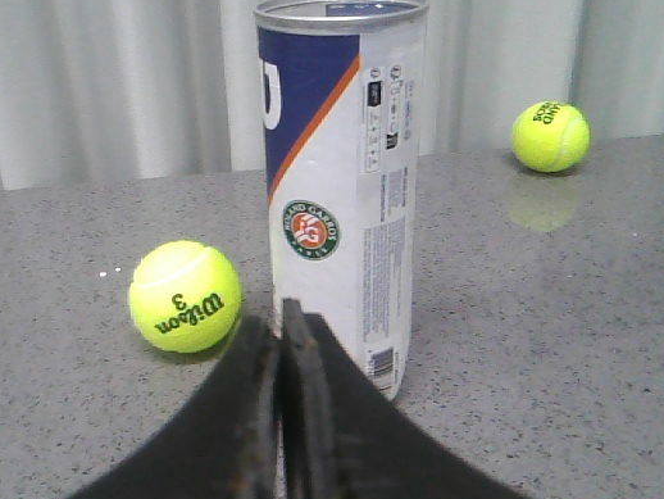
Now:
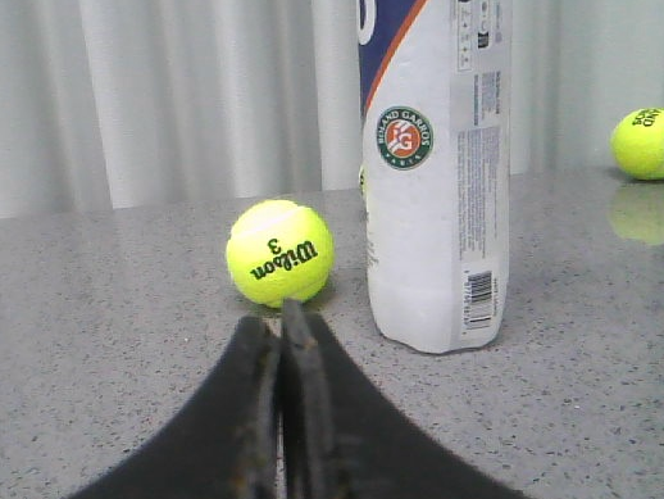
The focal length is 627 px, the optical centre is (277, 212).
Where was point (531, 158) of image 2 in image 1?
[437, 138]
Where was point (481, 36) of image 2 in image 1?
[389, 137]
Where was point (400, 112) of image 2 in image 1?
[307, 206]
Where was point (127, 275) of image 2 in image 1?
[23, 298]
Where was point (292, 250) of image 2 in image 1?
[198, 305]
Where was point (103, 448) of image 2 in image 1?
out of view
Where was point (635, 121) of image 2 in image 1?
[535, 116]
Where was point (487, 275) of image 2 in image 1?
[389, 350]
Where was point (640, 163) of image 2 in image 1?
[537, 158]
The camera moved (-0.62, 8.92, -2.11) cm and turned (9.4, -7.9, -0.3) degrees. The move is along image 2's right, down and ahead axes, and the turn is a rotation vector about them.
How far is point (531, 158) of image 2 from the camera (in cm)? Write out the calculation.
Same point in image 1: (437, 138)
Lens distortion: small
Corrected for the turn = (437, 138) rotated by (-9.4, 7.9, 0.3) degrees = (532, 241)
Disparity in y = 241 - 158 = 83 px
Pixels from centre = 241 - 212 = 29 px
Depth = (focal length * move down - pixels from centre * move ahead) / disparity = (627 * 8.92 - 29 * (-2.11)) / 83 = (5592.84 - (-61.19)) / 83 = 5654.03 / 83 = 68.1 cm
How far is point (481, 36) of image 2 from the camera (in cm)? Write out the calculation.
Same point in image 1: (389, 137)
Lens distortion: small
Corrected for the turn = (389, 137) rotated by (-9.4, 7.9, 0.3) degrees = (480, 240)
Disparity in y = 240 - 36 = 204 px
Pixels from centre = 240 - 212 = 28 px
Depth = (focal length * move down - pixels from centre * move ahead) / disparity = (627 * 8.92 - 28 * (-2.11)) / 204 = (5592.84 - (-59.08)) / 204 = 5651.92 / 204 = 27.7 cm
